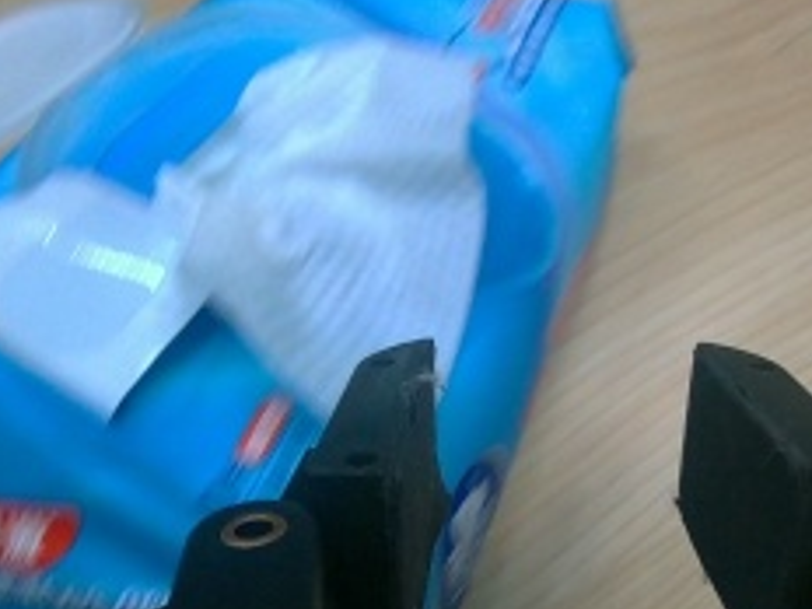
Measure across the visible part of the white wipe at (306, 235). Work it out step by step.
True span ≈ 6.1 cm
Edges: (186, 273), (480, 181)
Apparent span = √((480 − 186)² + (273 − 181)²) = 308 px
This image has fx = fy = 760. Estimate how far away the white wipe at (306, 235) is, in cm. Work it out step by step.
Depth = focal length × true span ÷ apparent span = 760 × 6.1 ÷ 308 = 15.1 cm
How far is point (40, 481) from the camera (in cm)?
12.7
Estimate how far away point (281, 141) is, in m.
0.168
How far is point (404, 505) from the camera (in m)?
0.080
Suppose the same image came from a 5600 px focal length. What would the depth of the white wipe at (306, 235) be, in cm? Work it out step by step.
Depth = focal length × true span ÷ apparent span = 5600 × 6.1 ÷ 308 = 110.9 cm
